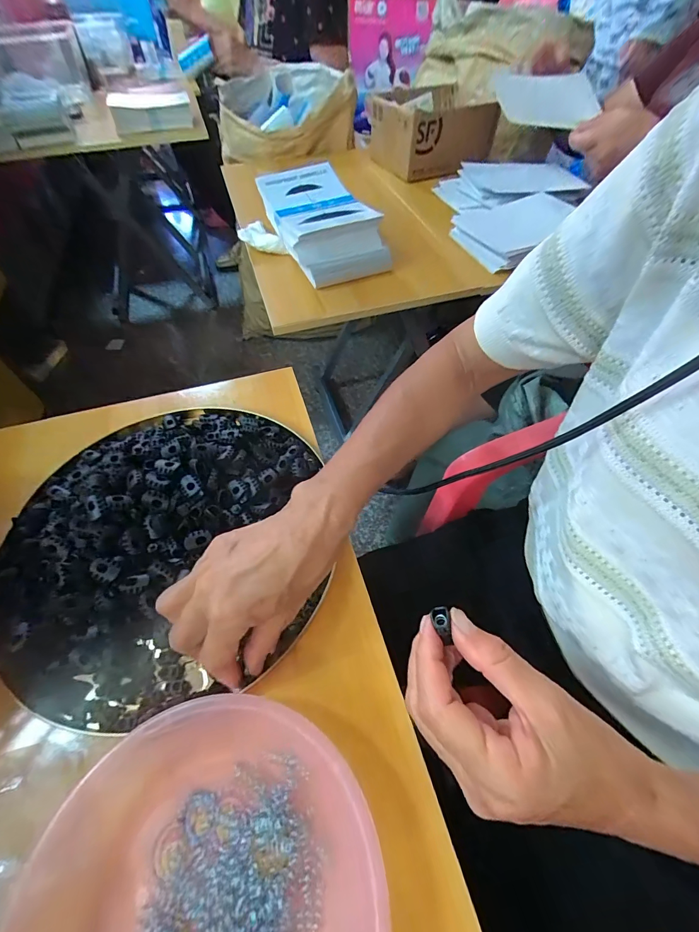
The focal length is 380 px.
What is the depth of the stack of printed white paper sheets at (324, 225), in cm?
54.8
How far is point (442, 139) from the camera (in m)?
0.699
